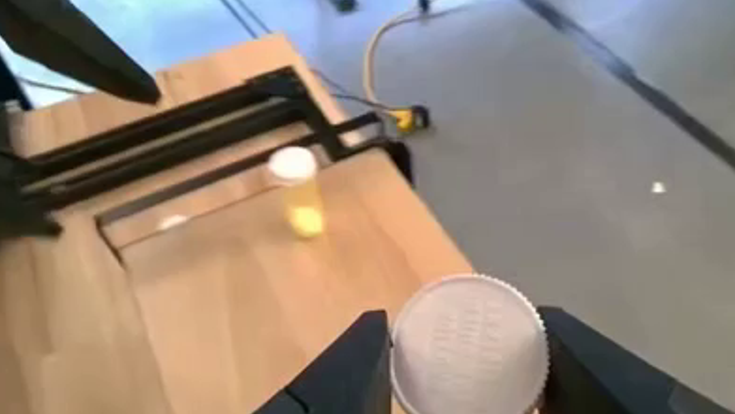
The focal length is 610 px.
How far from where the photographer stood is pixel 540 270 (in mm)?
1557

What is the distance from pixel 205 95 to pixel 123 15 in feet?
6.507

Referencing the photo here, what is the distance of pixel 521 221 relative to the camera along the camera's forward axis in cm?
166.3

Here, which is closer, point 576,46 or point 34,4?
point 34,4

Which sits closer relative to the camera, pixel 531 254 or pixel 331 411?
pixel 331 411

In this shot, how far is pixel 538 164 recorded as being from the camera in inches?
70.93

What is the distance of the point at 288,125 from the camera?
0.712 m

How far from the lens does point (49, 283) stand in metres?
0.591

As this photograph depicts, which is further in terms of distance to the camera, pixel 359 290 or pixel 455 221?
pixel 455 221

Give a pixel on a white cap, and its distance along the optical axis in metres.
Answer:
(467, 360), 0.092 metres

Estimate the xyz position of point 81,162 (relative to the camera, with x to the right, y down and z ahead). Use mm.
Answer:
(-309, -47, 684)

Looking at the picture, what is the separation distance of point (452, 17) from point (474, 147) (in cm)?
70.3

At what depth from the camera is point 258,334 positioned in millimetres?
365

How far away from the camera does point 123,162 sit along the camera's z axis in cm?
67.8

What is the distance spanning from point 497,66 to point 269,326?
190.6cm

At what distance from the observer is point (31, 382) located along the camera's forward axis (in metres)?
0.521

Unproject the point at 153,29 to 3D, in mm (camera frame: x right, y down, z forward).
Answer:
(-815, -679, 2410)

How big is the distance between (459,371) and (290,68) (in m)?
0.696
